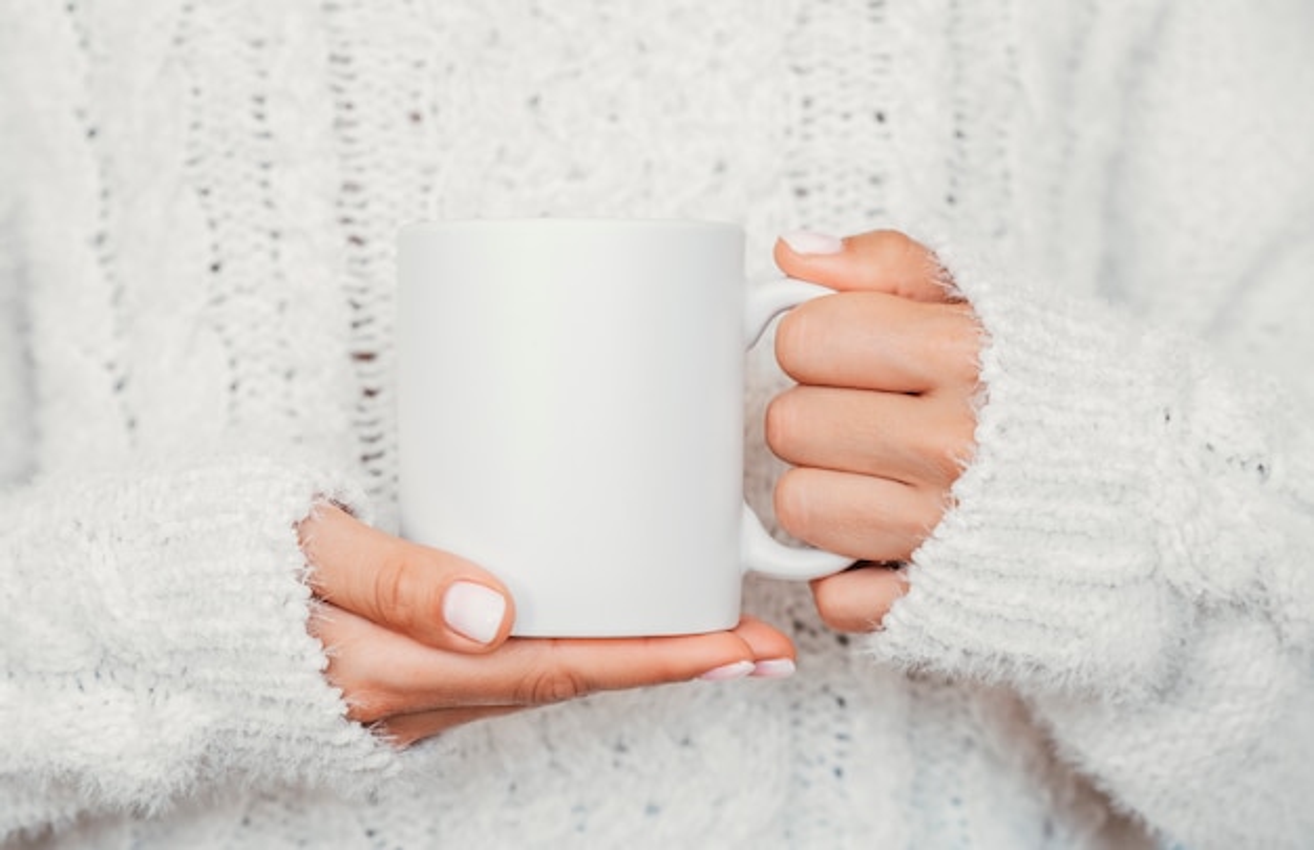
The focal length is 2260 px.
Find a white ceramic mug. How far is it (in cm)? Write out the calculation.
Pixel: (586, 416)
Endpoints: (494, 223), (687, 630)
Apparent size = sqrt((687 - 494)**2 + (630 - 223)**2) = 450 px
True size ~ 10.5 cm
Depth = focal length * true size / apparent size = 2260 * 10.5 / 450 = 52.7 cm
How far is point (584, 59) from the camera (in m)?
0.65
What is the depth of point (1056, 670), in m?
0.57
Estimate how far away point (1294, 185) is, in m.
0.69
